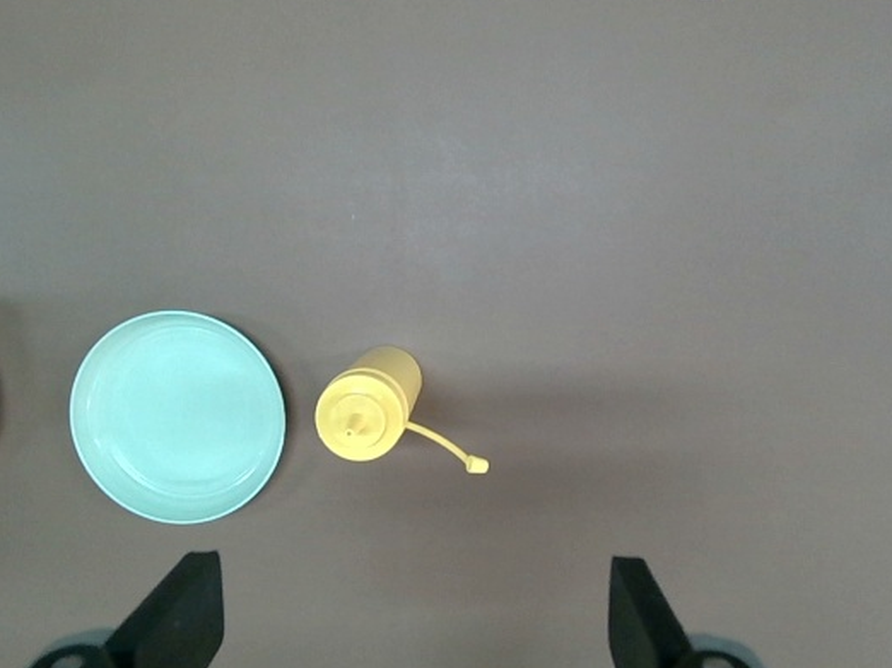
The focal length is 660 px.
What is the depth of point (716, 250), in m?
0.608
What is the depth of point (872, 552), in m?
0.634
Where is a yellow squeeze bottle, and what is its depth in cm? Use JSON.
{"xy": [364, 410], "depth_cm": 45.0}
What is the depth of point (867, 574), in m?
0.636
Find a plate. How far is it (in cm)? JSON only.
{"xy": [178, 422], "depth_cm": 61.9}
